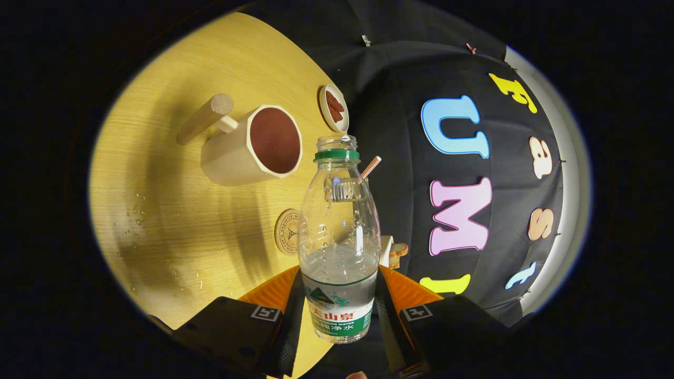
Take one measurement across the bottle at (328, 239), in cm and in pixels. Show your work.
Real size ≈ 5.5 cm
Edge pixels: (298, 239), (379, 239)
Size in pixels = 379 - 298 = 81 px
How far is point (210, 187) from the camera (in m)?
0.17
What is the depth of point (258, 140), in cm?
17.2
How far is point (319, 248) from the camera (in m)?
0.10
